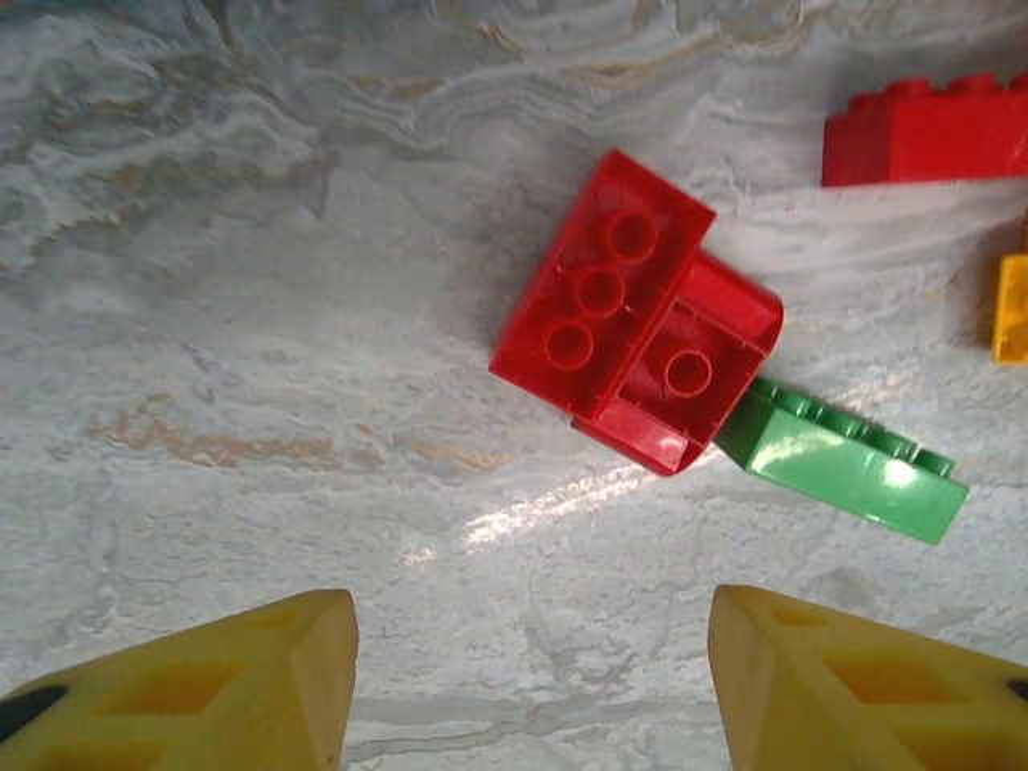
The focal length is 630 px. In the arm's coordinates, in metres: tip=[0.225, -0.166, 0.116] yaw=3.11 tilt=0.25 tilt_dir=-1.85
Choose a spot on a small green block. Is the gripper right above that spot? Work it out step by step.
Small green block: at (787, 437)
Going straight down, the gripper lands at: (509, 432)
Offset right in the image: about 0.072 m
Offset up in the image: about 0.006 m
Image right, in the arm's axes = (cos(yaw), sin(yaw)) = (cos(3.11), sin(3.11)) = (-1.000, 0.032)
Image up, in the arm's axes = (-sin(yaw), cos(yaw)) = (-0.032, -1.000)
Move = offset right * image right + offset up * image up = 0.072 * (-1.000, 0.032) + 0.006 * (-0.032, -1.000) = (-0.072, -0.004) m
Goal = tip + move = (0.225, -0.166) + (-0.072, -0.004) = (0.153, -0.170) m
Distance to move = sqrt((-0.072)^2 + (-0.004)^2) = 0.072 m
Lined up (within 0.02 m)? 0.072 >= 0.02, so no
